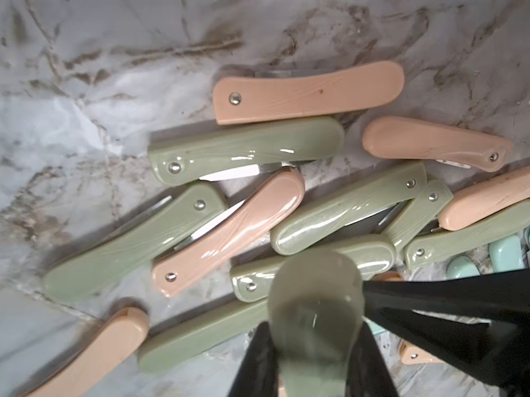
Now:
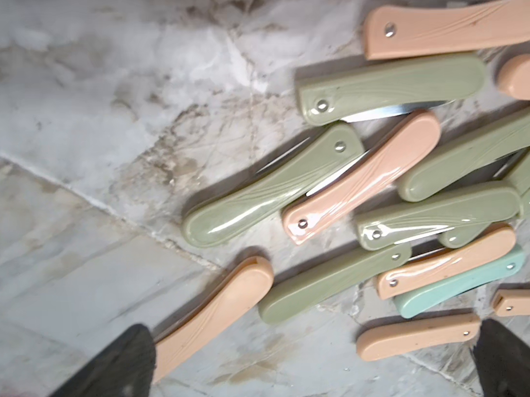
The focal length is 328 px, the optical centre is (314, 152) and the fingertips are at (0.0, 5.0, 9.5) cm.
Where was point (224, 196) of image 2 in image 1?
[84, 252]
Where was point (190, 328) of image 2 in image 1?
[63, 378]
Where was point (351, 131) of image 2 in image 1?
[211, 189]
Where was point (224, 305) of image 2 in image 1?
[96, 357]
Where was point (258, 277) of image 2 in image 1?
[129, 329]
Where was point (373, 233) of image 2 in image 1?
[248, 285]
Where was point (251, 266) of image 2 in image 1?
[121, 318]
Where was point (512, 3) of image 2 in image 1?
[358, 72]
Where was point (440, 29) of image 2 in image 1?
[287, 96]
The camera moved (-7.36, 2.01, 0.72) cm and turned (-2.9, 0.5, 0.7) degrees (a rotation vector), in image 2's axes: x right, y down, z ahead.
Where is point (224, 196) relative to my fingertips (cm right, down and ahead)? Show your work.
Match in image 1: (84, 252)
Lens distortion: small
With the camera's turn undone = (84, 252) rotated by (2.9, -0.5, -0.7) degrees = (84, 237)
Parallax in x = 84 − 224 = -140 px
Pixels from centre = 84 − 314 = -230 px
Depth = (focal length × move right − pixels from centre × move ahead) ÷ parallax = (328 × (-7.36) − (-230) × 0.72) ÷ (-140) = (-2414.08 − (-165.6)) ÷ (-140) = -2248.48 ÷ (-140) = 16.1 cm
Right of the camera = (x − centre x) × depth ÷ focal length = (224 − 314) × 16.1 ÷ 328 = -4.4 cm
Down from the camera = (y − centre y) × depth ÷ focal length = (196 − 152) × 16.1 ÷ 328 = 2.2 cm
From the fingertips = (right, down, depth) − fingertips = (-4.4, 2.2, 16.1) − (0.0, 5.0, 9.5) = (-4.4, -2.8, 6.6) cm
Between the fingers? no
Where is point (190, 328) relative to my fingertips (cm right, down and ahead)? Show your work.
Match in image 1: (63, 378)
Lens distortion: small
With the camera's turn undone = (63, 378) rotated by (2.9, -0.5, -0.7) degrees = (69, 359)
Parallax in x = 69 − 190 = -121 px
Pixels from centre = 69 − 314 = -245 px
Depth = (focal length × move right − pixels from centre × move ahead) ÷ parallax = (328 × (-7.36) − (-245) × 0.72) ÷ (-121) = (-2414.08 − (-176.4)) ÷ (-121) = -2237.68 ÷ (-121) = 18.5 cm
Right of the camera ≈ -6.9 cm
Down from the camera ≈ 9.2 cm
From the fingertips = (right, down, depth) − fingertips = (-6.9, 9.2, 18.5) − (0.0, 5.0, 9.5) = (-6.9, 4.2, 9.0) cm
Between the fingers? no
